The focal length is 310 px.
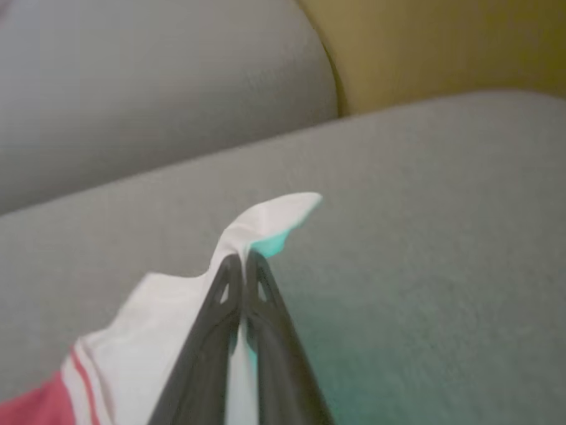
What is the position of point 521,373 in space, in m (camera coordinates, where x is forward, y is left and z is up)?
(0.140, -0.105, -0.071)

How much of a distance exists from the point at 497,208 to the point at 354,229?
83 millimetres

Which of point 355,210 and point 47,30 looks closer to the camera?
point 355,210

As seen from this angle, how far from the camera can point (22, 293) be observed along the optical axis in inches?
7.03

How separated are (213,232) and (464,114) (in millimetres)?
209

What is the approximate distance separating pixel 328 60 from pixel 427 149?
0.764 feet

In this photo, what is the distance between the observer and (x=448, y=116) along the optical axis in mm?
255

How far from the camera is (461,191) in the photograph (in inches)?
8.12

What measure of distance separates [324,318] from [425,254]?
0.07 m

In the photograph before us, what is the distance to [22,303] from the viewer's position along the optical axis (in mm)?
174

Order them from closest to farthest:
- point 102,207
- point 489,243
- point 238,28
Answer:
point 489,243 < point 102,207 < point 238,28

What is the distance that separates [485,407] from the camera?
0.436 ft

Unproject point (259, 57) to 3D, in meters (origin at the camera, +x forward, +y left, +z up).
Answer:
(0.390, 0.029, 0.188)

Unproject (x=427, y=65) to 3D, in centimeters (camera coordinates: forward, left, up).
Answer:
(32.1, -13.5, 13.9)

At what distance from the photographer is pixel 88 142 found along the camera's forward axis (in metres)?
0.33

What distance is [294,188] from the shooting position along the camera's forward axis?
8.55 inches

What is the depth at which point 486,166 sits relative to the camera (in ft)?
0.72

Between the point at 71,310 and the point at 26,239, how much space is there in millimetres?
86

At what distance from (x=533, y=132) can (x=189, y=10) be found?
430mm

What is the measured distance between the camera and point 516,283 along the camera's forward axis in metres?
0.17

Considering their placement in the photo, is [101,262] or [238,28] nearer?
[101,262]

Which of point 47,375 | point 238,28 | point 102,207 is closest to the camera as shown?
point 47,375
